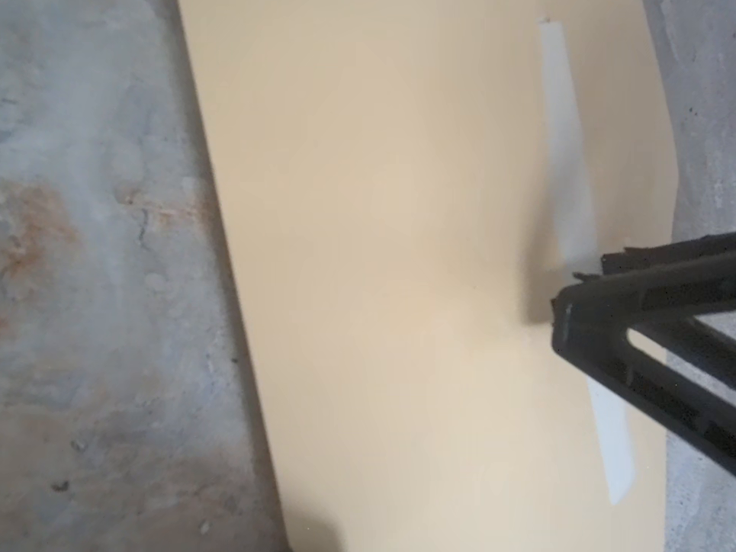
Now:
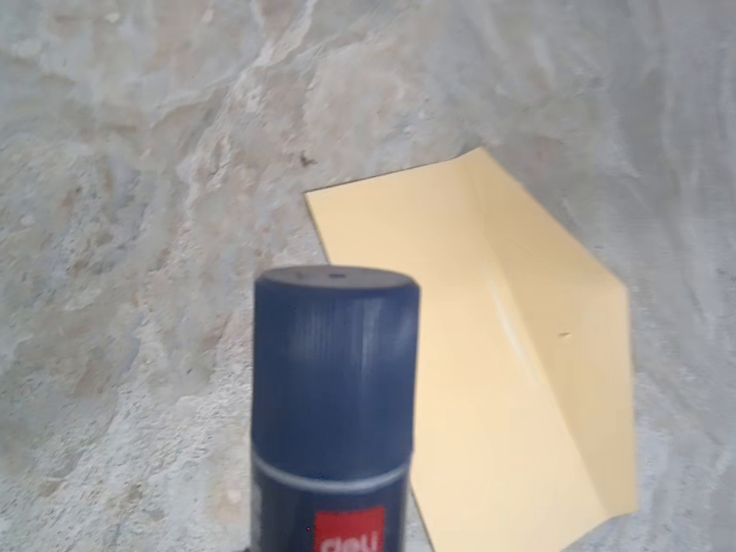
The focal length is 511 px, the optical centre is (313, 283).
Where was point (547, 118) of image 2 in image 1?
out of view
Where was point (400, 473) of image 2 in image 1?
moved
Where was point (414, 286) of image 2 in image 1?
moved
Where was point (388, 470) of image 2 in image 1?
moved
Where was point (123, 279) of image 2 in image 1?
out of view
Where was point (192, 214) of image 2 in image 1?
out of view
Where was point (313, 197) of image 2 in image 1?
out of view
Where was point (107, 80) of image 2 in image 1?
out of view
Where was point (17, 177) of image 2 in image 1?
out of view
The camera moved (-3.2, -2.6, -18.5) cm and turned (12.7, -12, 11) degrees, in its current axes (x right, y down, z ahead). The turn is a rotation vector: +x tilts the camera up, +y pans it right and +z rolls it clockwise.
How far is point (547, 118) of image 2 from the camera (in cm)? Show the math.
In image 1: out of view, so can't triangulate
Depth ≈ 37.4 cm
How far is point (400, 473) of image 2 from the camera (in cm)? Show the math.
In image 1: it moved, so can't triangulate
Depth ≈ 7.4 cm
